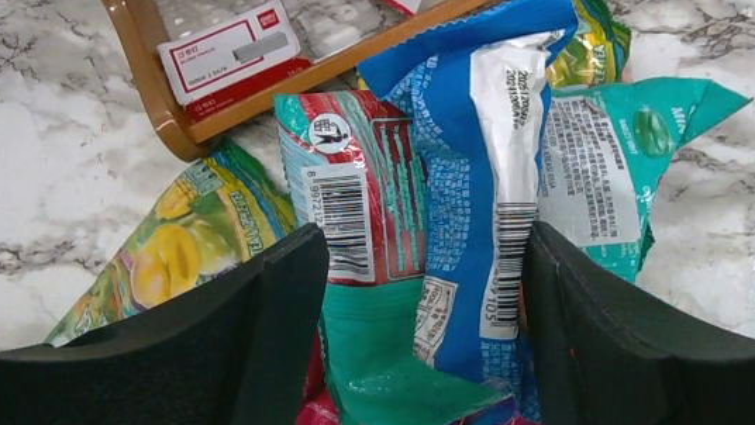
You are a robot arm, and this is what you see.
- If I exchange the positions of the blue packet seen at [464, 172] and the red packet seen at [338, 199], which way does the red packet seen at [338, 199] travel in this photo, left or right?
- Right
- If the photo were rotated 90 degrees clockwise, which would be further right: the green-yellow packet seen at [169, 263] or the red packet seen at [338, 199]?
- The red packet
- From the camera's angle, does the blue packet seen at [464, 172] head right if it's pushed at the green-yellow packet seen at [169, 263]?
- No
- Which horizontal direction in the image must a gripper holding the red packet seen at [338, 199] go to deliver it to the teal packet seen at [614, 149], right or left?
- Right
- If the teal packet seen at [614, 149] were packed so it is in the same image column as the green-yellow packet seen at [169, 263], would that mean pushing it right?
- No
- If this image loads line by line from the bottom up, which of the blue packet seen at [464, 172] or the green-yellow packet seen at [169, 263] appears on screen first?
- The green-yellow packet
